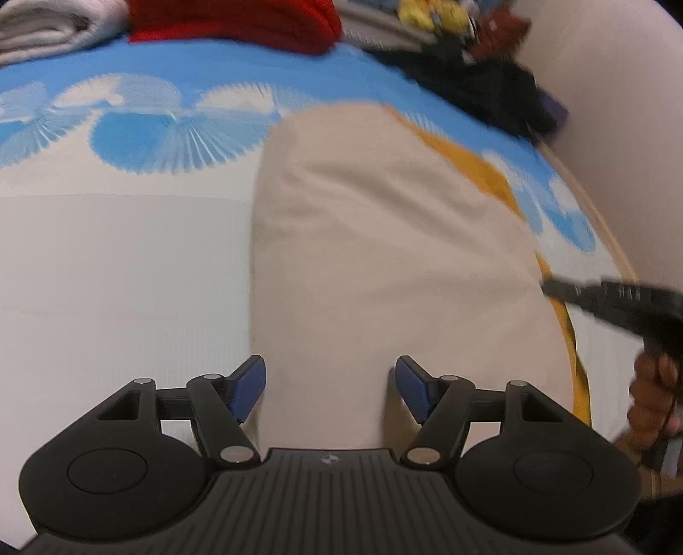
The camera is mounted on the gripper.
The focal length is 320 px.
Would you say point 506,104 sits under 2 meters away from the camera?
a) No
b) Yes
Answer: b
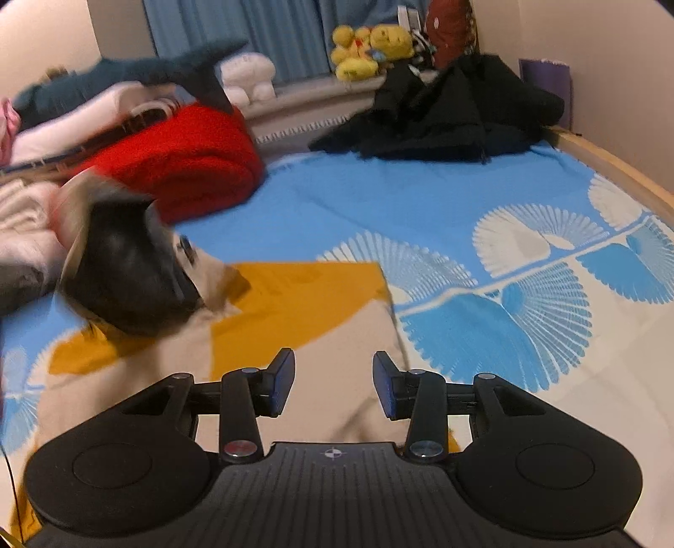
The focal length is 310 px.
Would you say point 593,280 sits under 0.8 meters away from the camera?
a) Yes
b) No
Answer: a
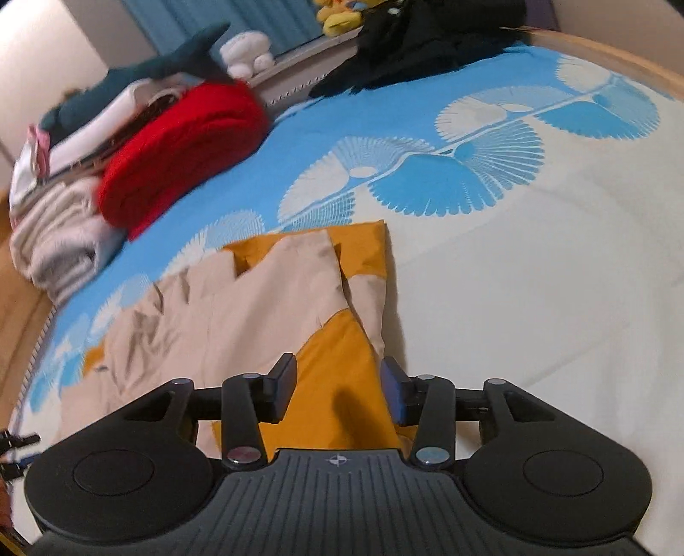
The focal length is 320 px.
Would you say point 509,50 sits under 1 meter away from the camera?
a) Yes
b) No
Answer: a
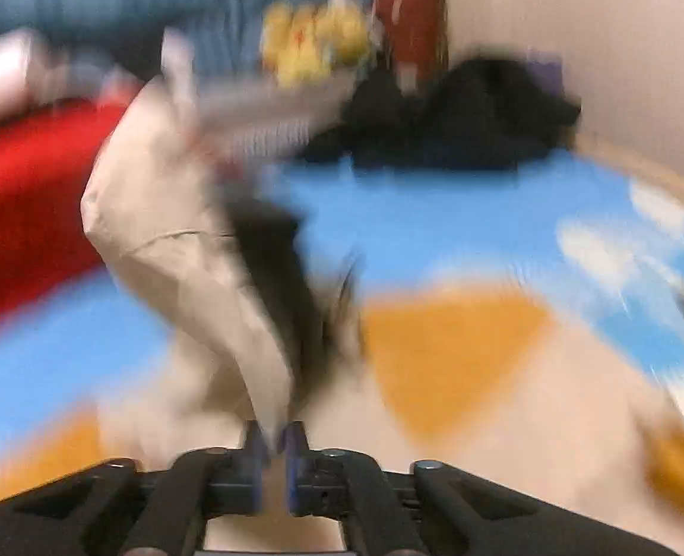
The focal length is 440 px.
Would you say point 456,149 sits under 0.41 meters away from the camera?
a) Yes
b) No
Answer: b
